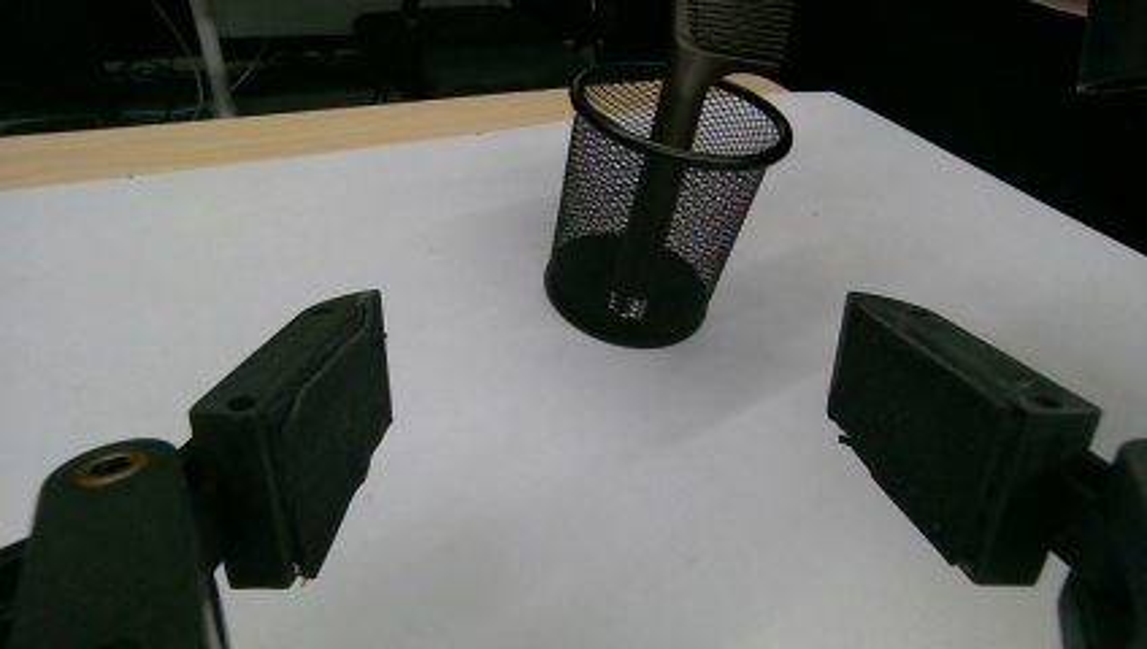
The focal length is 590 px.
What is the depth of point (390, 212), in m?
0.317
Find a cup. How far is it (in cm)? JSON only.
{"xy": [669, 204], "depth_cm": 22.0}
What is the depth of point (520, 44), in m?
1.143
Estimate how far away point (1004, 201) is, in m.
0.465
